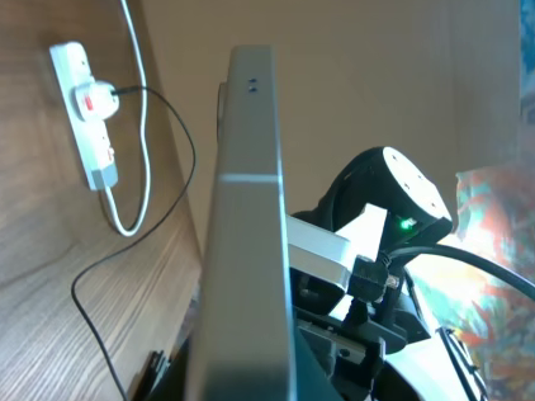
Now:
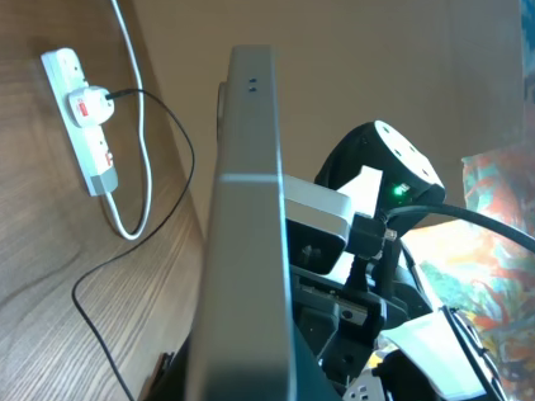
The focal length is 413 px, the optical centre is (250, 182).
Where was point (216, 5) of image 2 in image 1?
[223, 9]
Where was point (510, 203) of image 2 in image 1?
[501, 221]
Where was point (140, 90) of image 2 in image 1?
[143, 88]
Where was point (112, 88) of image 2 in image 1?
[117, 84]
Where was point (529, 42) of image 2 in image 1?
[526, 64]
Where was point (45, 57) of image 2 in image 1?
[53, 50]
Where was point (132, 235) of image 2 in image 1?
[128, 231]
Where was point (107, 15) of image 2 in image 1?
[115, 13]
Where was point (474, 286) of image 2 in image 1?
[462, 302]
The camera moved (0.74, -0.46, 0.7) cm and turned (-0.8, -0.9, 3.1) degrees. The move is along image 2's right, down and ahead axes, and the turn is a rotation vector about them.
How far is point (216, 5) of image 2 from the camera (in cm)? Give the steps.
Same point in image 1: (223, 9)
Lens distortion: small
With the camera's turn undone = (223, 9) rotated by (0.8, 0.9, -3.1) degrees = (220, 4)
Shift in x = 220 - 216 = 4 px, too small to triangulate
Depth ~ 86.4 cm
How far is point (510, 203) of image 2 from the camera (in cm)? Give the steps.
Same point in image 1: (501, 221)
Lens distortion: small
With the camera's turn undone = (501, 221) rotated by (0.8, 0.9, -3.1) degrees = (511, 202)
Shift in x = 511 - 510 = 1 px, too small to triangulate
Depth ~ 269.6 cm
